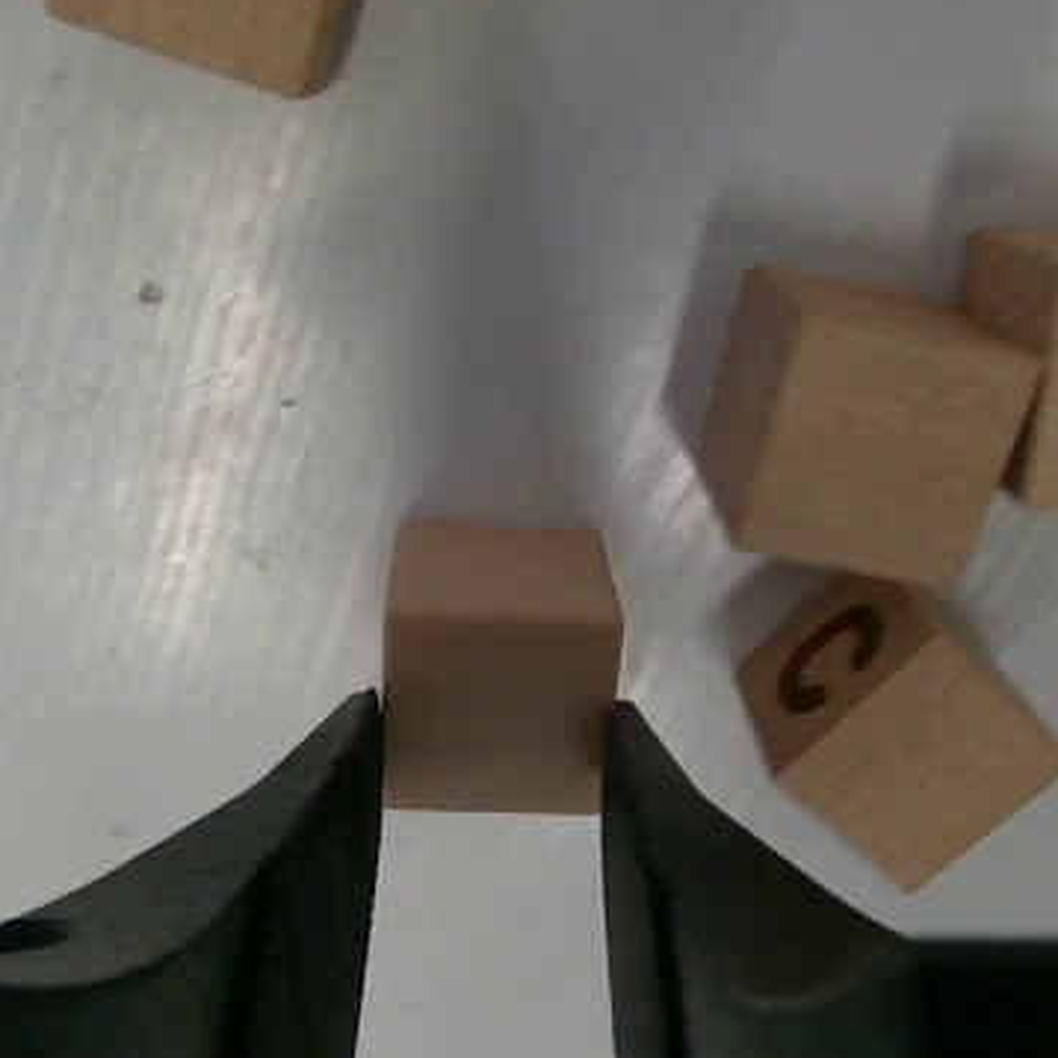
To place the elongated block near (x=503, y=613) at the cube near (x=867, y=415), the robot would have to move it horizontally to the right in the image.
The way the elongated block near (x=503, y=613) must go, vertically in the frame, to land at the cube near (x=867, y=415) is up.
